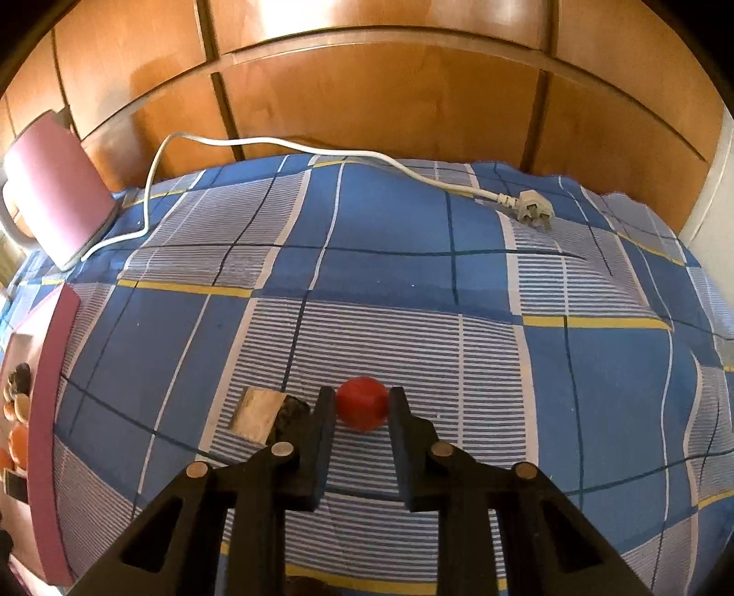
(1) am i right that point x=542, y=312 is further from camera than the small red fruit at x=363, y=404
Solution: yes
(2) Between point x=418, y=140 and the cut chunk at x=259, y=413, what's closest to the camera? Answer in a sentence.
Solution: Of point x=418, y=140 and the cut chunk at x=259, y=413, the one in front from the camera's view is the cut chunk at x=259, y=413.
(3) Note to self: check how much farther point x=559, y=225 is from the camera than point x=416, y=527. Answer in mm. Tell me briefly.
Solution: Relative to point x=416, y=527, point x=559, y=225 is further back by 108 mm.
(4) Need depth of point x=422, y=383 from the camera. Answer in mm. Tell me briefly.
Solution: The distance from the camera to point x=422, y=383 is 140 mm.
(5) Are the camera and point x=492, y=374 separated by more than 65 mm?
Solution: yes
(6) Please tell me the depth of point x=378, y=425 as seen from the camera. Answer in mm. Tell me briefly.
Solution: In camera coordinates, point x=378, y=425 has a depth of 121 mm.
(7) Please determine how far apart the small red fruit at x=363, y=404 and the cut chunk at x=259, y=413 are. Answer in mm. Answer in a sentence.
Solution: Measured in 3D, the distance from the small red fruit at x=363, y=404 to the cut chunk at x=259, y=413 is 44 mm.
